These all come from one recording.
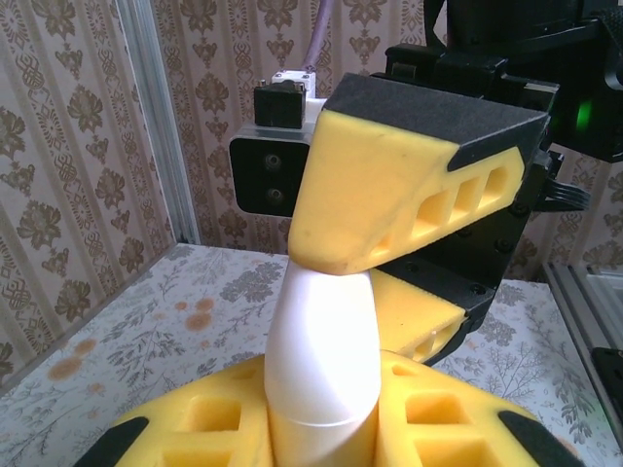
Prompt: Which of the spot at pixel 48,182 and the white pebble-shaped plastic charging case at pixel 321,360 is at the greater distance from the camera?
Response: That would be the spot at pixel 48,182.

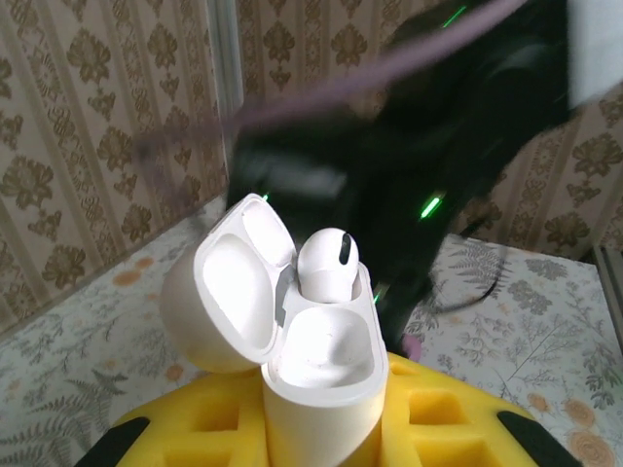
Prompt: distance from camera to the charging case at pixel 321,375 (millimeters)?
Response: Its depth is about 65 mm.

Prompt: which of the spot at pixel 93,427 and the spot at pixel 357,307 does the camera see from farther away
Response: The spot at pixel 93,427, by depth.

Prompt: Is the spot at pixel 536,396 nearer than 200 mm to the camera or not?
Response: No.

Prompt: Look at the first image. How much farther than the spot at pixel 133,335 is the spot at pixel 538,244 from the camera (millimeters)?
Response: The gap is 101 mm.

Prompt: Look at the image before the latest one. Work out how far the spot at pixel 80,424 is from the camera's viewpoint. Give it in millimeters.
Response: Maybe 433 mm.

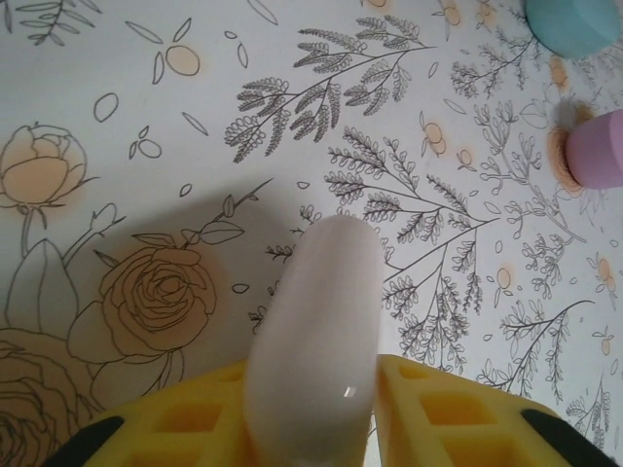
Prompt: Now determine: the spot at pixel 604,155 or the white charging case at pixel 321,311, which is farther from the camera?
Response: The farther one is the spot at pixel 604,155.

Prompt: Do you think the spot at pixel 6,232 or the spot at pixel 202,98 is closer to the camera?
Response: That would be the spot at pixel 6,232.

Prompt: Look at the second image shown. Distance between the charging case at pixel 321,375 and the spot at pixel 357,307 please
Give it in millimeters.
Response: Somewhere around 18 mm.

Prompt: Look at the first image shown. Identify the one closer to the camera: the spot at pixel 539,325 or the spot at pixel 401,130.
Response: The spot at pixel 401,130 is in front.

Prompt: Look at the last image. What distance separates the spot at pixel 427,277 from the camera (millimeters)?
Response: About 140 mm from the camera.

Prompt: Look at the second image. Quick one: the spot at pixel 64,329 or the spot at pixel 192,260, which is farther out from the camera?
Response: I think the spot at pixel 64,329.

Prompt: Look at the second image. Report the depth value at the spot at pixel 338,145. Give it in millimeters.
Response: The camera is 172 mm from the spot at pixel 338,145.

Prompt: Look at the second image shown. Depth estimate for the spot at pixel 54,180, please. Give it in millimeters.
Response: Maybe 524 mm.

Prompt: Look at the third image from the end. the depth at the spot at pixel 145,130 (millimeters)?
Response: 731 mm, roughly.

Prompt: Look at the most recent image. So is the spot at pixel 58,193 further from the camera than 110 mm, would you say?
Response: No.

